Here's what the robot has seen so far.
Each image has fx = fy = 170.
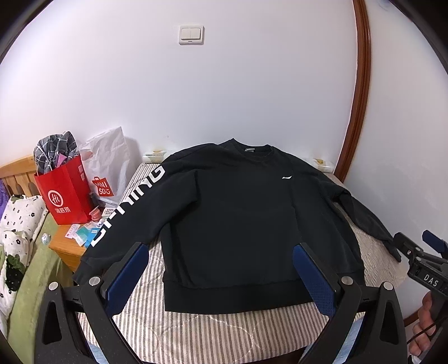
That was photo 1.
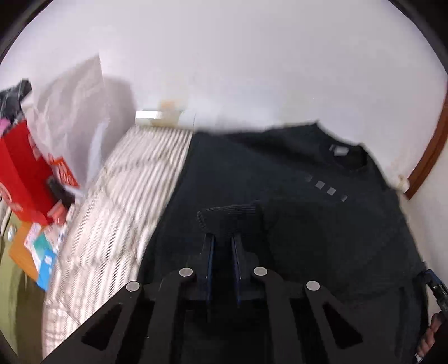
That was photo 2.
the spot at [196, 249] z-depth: 13.8 cm.
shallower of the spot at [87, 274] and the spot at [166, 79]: The spot at [87, 274].
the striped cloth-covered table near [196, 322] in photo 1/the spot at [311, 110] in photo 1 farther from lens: The spot at [311, 110] in photo 1.
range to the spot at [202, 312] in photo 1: 23.9 cm.
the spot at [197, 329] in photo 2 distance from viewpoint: 11.0 cm.
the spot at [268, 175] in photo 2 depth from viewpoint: 23.0 cm.
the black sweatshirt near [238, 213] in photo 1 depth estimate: 45.8 cm.
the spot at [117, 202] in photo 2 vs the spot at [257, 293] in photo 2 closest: The spot at [257, 293] in photo 2.
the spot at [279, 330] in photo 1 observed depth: 22.4 cm.
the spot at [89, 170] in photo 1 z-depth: 53.7 cm.
